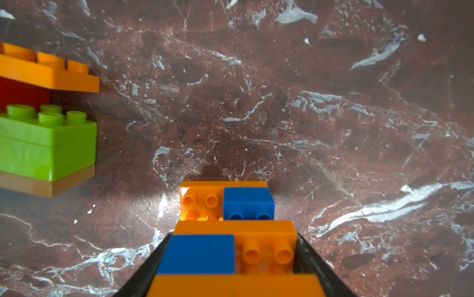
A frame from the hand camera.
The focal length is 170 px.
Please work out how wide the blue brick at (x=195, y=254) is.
1.7 centimetres

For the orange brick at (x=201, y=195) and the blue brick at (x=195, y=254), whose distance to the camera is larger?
The orange brick

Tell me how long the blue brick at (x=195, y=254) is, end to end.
3.1 centimetres

